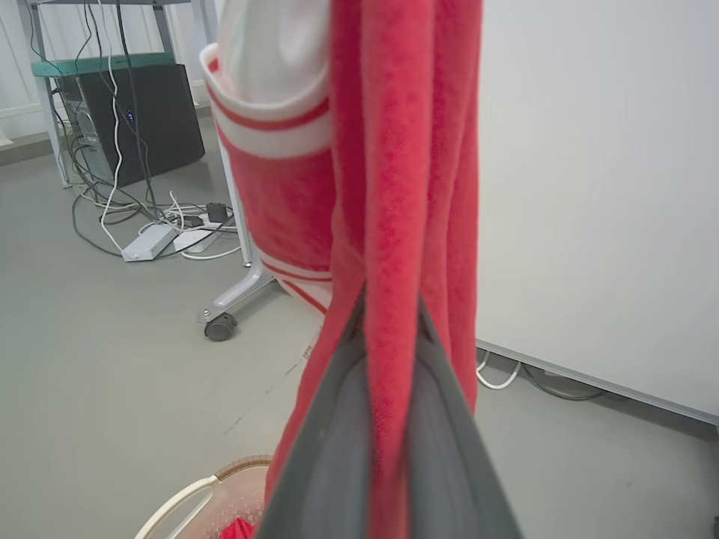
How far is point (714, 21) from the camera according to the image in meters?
0.322

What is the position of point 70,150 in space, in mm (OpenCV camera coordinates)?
(-1253, -520, 1660)

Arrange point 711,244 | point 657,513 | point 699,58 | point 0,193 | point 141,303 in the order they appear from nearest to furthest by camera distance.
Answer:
point 699,58 < point 711,244 < point 657,513 < point 141,303 < point 0,193

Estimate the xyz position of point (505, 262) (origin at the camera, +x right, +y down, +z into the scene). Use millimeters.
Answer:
(236, -12, 578)

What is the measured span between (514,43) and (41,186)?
2.086 m

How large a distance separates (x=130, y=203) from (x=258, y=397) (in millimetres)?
1184

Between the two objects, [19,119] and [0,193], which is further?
[19,119]

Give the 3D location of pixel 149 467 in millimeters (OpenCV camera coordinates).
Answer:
(-328, 310, 593)

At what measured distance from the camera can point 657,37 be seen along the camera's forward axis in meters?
0.354

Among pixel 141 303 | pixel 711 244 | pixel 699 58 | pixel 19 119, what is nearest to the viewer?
pixel 699 58

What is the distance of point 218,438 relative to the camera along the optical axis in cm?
63.0

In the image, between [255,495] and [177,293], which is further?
[177,293]

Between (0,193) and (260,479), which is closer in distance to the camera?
(260,479)

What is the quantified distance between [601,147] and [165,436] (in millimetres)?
793

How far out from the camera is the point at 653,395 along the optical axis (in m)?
0.549

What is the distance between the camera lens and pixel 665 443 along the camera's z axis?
1.849 ft

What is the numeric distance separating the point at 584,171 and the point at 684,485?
0.509 metres

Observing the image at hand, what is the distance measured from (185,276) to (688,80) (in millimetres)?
1119

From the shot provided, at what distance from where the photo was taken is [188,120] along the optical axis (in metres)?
1.896

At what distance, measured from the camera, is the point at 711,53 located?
0.335 metres

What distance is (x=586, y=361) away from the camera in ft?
1.912

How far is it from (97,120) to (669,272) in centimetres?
186.2

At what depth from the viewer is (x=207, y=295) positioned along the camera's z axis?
0.980 m
